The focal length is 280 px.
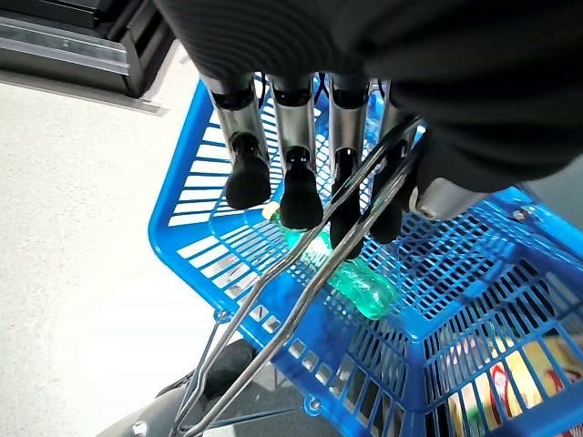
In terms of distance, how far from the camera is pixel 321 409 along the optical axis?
0.253 meters

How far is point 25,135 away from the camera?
27.51 inches

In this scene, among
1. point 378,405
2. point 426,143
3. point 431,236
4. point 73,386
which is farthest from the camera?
point 73,386

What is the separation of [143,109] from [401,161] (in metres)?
0.881

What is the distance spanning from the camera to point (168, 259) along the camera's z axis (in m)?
0.319

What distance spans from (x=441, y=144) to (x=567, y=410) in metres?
0.222

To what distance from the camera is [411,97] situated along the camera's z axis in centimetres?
6.4

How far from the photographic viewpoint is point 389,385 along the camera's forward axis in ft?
1.074

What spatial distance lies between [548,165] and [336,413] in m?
0.265

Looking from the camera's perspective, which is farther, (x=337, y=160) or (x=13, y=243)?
(x=13, y=243)

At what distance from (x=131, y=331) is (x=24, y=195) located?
16.21 inches

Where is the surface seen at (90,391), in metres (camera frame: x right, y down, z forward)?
(-0.449, 0.339, 0.619)

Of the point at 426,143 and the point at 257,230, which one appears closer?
the point at 426,143

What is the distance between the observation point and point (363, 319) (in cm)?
41.4

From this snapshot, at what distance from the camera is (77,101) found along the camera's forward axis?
2.463 feet

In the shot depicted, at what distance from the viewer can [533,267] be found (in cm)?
33.5

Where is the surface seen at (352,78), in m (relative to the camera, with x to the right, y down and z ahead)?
(0.020, -0.057, 0.104)

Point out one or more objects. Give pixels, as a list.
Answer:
- green bottle (351, 279)
